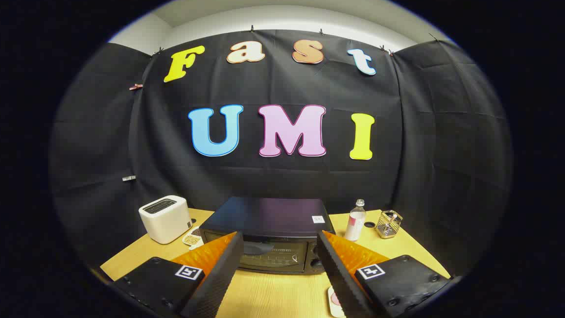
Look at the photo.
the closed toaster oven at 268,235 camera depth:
309 mm
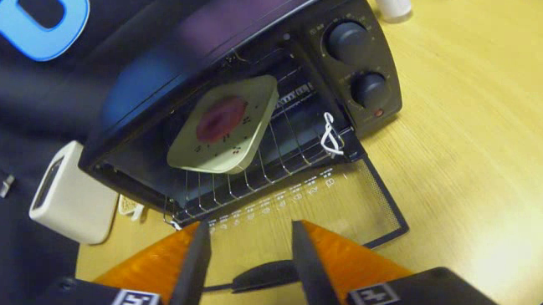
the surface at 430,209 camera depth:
211 mm
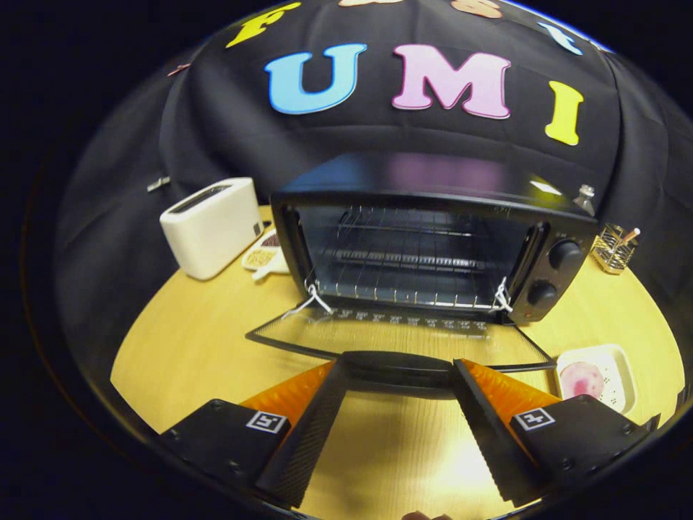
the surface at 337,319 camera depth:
309 mm
